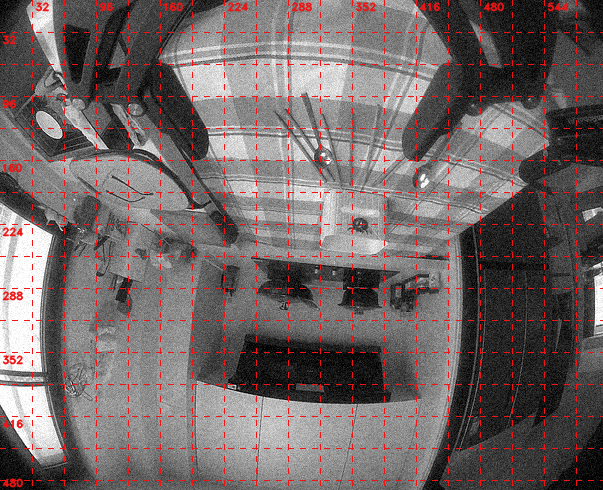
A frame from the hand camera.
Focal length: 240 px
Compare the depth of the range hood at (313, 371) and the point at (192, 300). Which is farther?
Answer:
range hood at (313, 371)
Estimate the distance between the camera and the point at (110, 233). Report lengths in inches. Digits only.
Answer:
28.8
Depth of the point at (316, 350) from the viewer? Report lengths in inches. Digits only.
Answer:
54.2
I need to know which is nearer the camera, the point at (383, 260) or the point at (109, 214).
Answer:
point at (109, 214)
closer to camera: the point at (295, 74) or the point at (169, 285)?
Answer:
point at (295, 74)
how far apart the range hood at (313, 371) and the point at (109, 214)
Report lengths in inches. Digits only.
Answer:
52.8
